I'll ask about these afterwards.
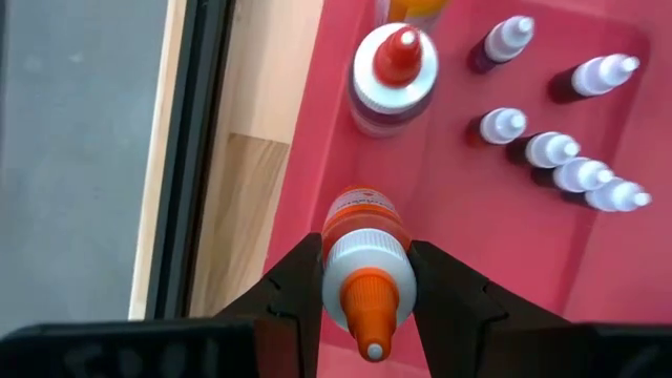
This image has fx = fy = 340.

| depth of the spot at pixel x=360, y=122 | 16.2 cm |
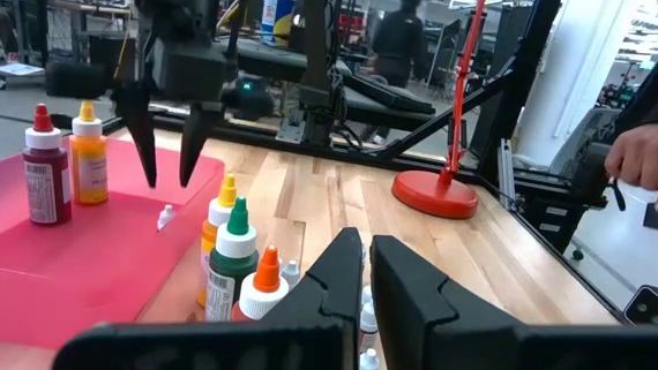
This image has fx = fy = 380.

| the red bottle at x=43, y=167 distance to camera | 37.6 cm |
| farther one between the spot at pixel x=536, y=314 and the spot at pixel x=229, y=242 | the spot at pixel x=536, y=314 |
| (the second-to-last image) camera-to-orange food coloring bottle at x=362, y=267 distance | 9.2 cm |
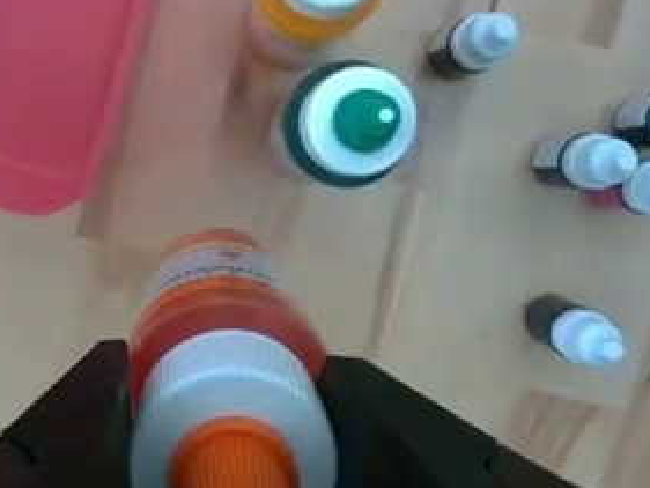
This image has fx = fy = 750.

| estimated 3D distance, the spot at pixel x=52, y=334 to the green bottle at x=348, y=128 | 15.7 cm |
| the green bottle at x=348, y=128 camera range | 18.7 cm |
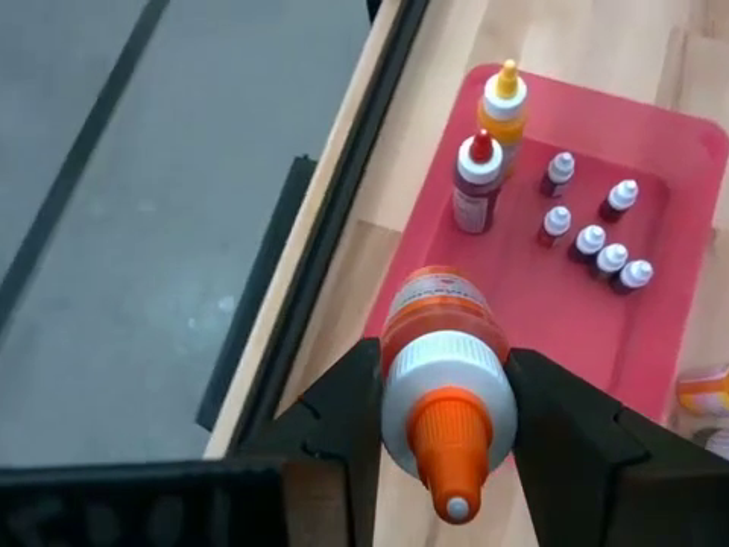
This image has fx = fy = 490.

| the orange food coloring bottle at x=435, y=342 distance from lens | 9.9 cm |
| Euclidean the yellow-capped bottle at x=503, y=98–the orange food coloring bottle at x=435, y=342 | 25.6 cm |
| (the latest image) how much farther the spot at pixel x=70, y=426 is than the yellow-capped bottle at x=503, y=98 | 100.2 cm |
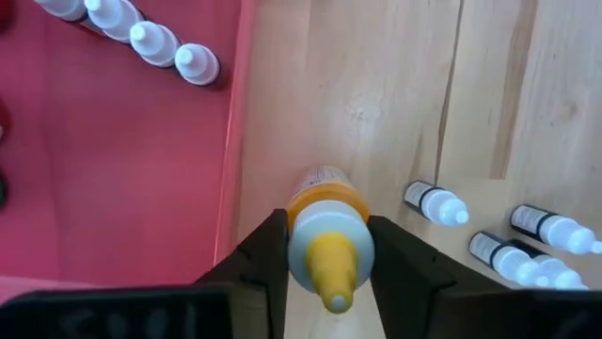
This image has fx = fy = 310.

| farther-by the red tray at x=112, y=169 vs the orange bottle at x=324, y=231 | 8.7 cm |
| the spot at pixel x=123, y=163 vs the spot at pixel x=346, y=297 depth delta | 10.7 cm |
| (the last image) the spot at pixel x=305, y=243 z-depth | 9.0 cm |
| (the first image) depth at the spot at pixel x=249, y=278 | 22.3 cm |
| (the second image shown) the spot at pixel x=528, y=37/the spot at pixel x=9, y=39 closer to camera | the spot at pixel x=528, y=37 |
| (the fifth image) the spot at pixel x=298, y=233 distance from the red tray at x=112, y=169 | 14.1 cm |
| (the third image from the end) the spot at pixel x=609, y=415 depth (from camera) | 31.2 cm |
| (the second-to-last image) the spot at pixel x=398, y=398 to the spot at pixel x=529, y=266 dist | 30.8 cm |
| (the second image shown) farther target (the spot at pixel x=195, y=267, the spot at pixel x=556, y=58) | the spot at pixel x=556, y=58 |
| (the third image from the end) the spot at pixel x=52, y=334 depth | 27.8 cm |
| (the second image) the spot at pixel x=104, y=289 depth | 25.8 cm |
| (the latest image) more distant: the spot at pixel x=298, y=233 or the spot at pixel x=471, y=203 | the spot at pixel x=471, y=203 |
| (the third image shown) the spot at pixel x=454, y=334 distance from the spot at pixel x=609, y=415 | 6.7 cm |
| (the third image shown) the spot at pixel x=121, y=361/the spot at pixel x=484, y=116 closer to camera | the spot at pixel x=121, y=361 |
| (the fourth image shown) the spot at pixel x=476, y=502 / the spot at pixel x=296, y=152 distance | 140.5 cm |
